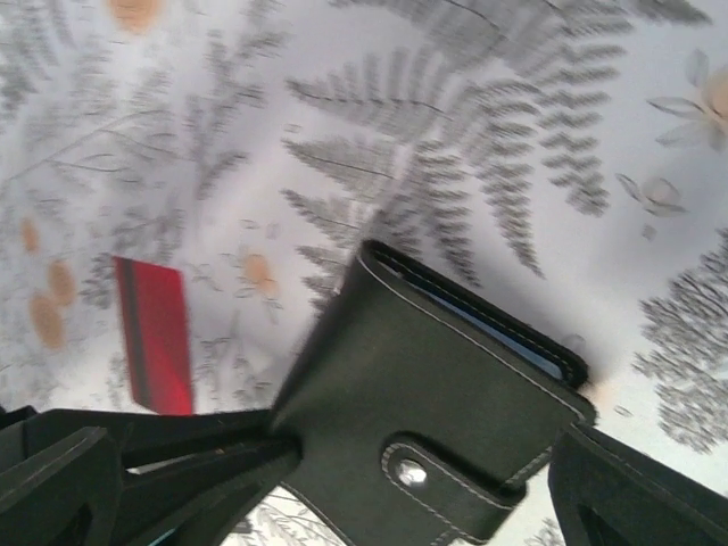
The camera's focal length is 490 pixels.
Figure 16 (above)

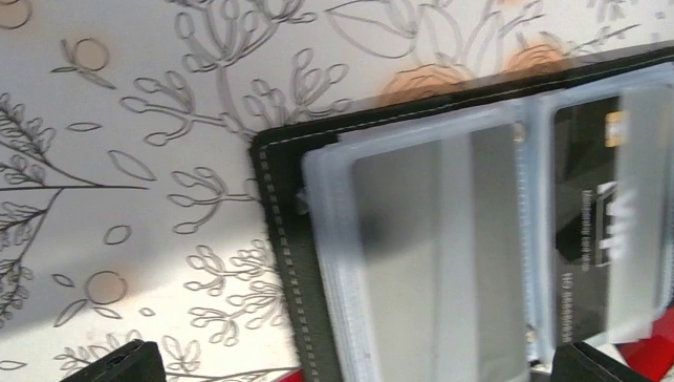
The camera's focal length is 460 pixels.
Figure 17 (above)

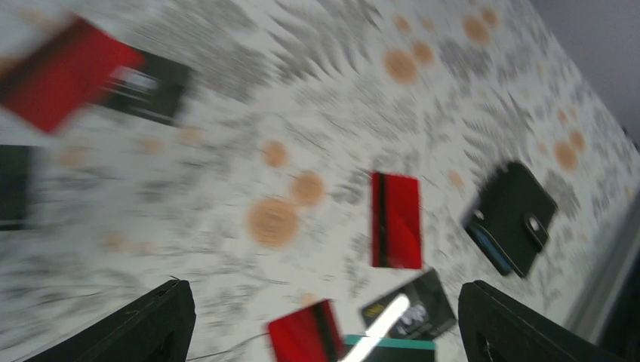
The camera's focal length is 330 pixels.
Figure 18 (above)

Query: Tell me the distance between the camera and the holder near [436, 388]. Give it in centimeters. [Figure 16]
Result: 14.1
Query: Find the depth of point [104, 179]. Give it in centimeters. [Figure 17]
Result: 10.8
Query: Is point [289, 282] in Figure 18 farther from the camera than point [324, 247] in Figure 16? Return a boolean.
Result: true
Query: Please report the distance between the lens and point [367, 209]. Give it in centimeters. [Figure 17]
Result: 11.7
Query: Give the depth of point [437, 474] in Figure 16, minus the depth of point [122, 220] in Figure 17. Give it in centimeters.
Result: 3.7
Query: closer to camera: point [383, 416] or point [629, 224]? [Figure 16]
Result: point [629, 224]
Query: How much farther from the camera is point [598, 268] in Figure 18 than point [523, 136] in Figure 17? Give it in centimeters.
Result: 24.6
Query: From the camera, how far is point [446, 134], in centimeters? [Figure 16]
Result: 14.4
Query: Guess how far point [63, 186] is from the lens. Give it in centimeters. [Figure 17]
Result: 10.5
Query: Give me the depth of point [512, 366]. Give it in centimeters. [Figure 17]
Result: 14.5
